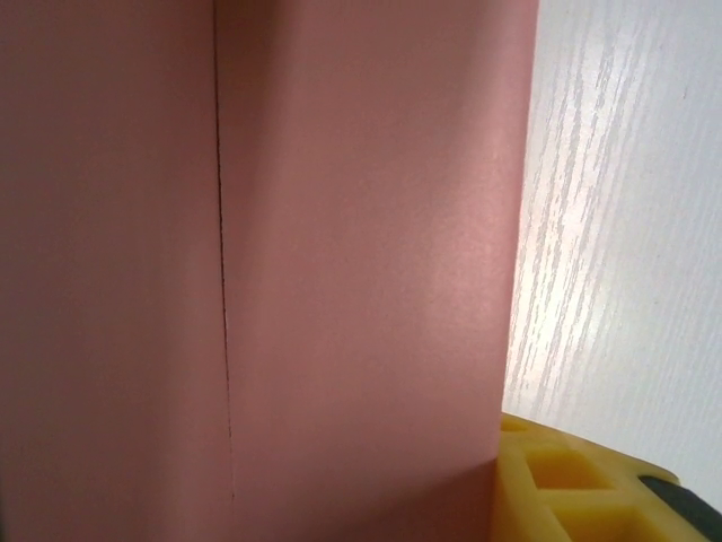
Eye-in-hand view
Operator: For this photo, is the point at (x=217, y=382) or the point at (x=616, y=42) closer to the camera?
Robot: the point at (x=217, y=382)
Operator: What's the distance to the point at (x=610, y=480) from the camera position?
Robot: roughly 6 cm
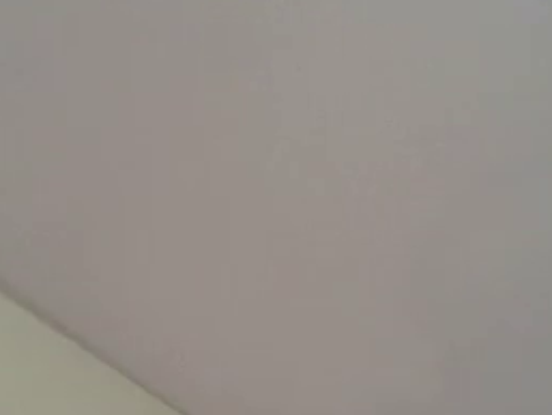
Operator: For this photo, is the point at (x=71, y=405) or the point at (x=484, y=91) closer to the camera?
Robot: the point at (x=484, y=91)
Operator: What's the distance to the point at (x=411, y=54) from the camera position?
Robot: roughly 47 cm
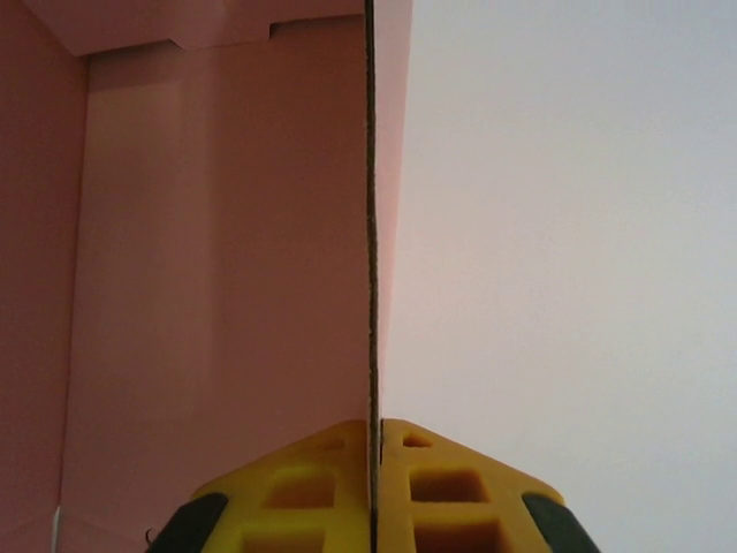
Operator: What's the distance to the point at (x=364, y=489) from the camera position?
Robot: roughly 7 cm
